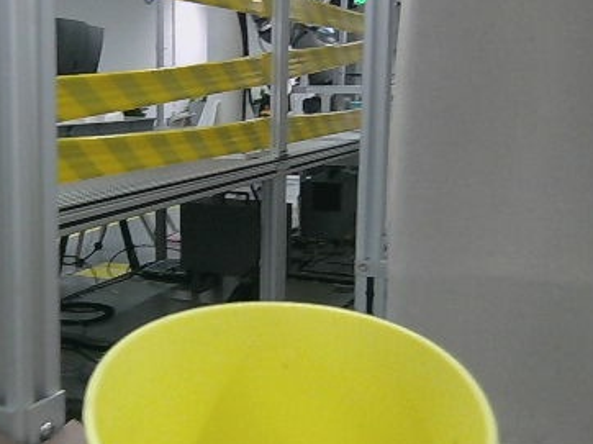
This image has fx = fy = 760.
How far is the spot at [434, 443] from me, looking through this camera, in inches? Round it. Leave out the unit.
6

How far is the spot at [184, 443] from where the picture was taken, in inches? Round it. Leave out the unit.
6

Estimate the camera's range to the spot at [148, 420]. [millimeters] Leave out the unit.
151

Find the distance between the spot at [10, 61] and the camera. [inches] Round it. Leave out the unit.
20

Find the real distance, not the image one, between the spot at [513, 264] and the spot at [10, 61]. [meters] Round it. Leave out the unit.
0.38

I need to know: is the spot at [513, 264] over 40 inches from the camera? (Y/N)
N.

